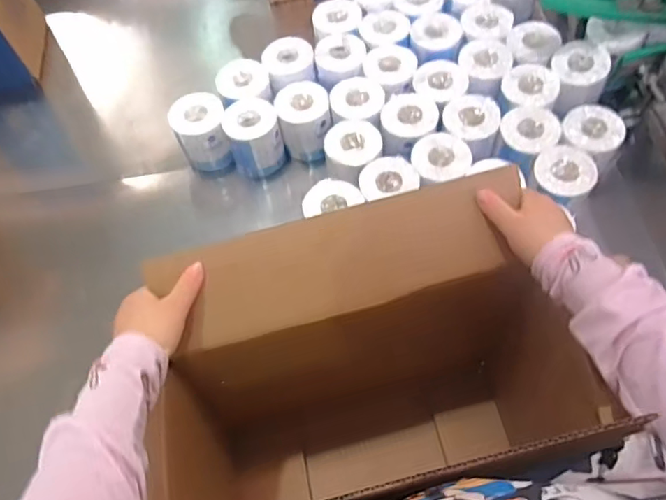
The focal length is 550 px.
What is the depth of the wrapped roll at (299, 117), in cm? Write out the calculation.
Edge pixels: (305, 80), (305, 163)
Physical size ≈ 16.0 cm
Apparent size = 163 - 80 = 83 px
Depth = focal length × physical size / apparent size = 550 × 16.0 / 83 = 106.0 cm
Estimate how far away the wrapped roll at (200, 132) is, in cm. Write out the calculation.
Edge pixels: (195, 92), (210, 173)
Physical size ≈ 16.2 cm
Apparent size = √((210 - 195)² + (173 - 92)²) = 82 px
Depth = focal length × physical size / apparent size = 550 × 16.2 / 82 = 108.7 cm
